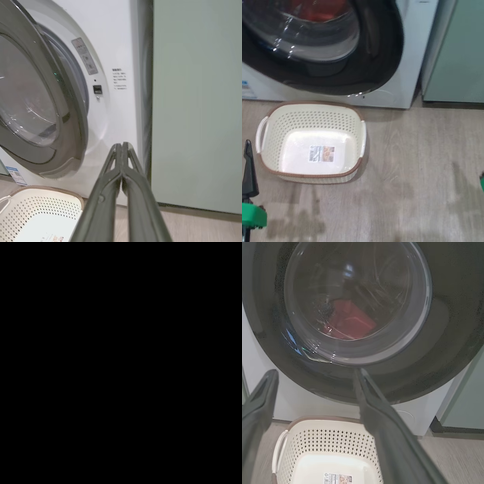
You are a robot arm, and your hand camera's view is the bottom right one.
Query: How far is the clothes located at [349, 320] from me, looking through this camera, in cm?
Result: 48.1 centimetres, roughly.
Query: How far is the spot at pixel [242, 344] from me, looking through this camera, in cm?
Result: 47.2 centimetres, roughly.
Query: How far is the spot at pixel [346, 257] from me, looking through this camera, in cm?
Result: 39.1 centimetres, roughly.
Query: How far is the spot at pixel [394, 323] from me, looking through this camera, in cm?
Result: 47.7 centimetres, roughly.
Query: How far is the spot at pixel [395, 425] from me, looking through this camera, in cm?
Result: 7.3 centimetres, roughly.
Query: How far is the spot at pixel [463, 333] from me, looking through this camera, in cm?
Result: 38.0 centimetres, roughly.
